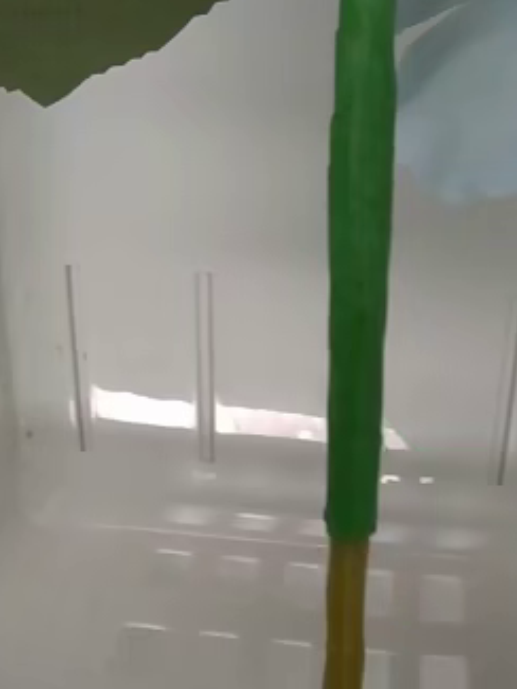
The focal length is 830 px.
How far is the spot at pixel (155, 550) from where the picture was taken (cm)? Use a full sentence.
The distance between the lens and the spot at pixel (155, 550) is 32.1 cm.
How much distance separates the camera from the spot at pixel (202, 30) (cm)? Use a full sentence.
In this image, the depth of the spot at pixel (202, 30) is roughly 26.5 cm.
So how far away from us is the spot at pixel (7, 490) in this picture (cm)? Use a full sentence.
The camera is separated from the spot at pixel (7, 490) by 32.7 cm.
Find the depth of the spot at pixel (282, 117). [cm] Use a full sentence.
Seen from the camera, the spot at pixel (282, 117) lies at a depth of 27.1 cm.
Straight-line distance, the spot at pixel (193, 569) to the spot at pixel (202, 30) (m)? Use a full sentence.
distance from the spot at pixel (193, 569) to the spot at pixel (202, 30) is roughly 0.189 m
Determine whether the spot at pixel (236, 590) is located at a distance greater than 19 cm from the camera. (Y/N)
Y
